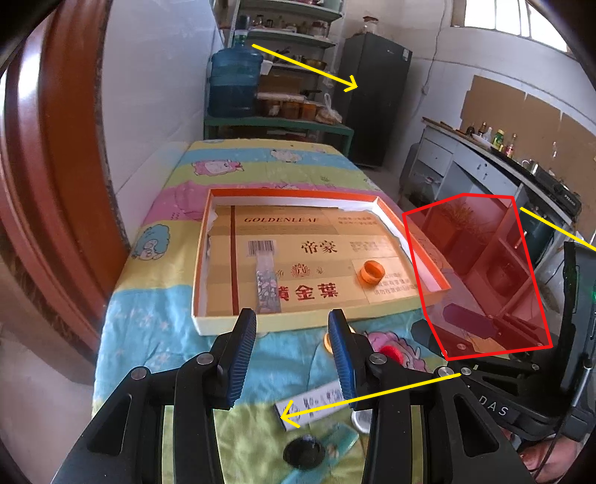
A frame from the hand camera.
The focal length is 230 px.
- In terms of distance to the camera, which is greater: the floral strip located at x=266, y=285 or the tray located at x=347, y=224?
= tray
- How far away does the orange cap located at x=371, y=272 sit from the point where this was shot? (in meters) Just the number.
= 0.289
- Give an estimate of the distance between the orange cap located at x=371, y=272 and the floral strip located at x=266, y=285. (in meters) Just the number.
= 0.144
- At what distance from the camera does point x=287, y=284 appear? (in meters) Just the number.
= 0.254
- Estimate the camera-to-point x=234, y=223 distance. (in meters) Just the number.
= 0.315
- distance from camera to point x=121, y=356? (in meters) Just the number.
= 0.154
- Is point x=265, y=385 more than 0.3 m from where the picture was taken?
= no
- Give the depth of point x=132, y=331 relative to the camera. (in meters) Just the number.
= 0.175
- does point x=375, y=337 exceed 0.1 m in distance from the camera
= yes
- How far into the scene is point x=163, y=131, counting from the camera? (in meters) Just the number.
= 0.371
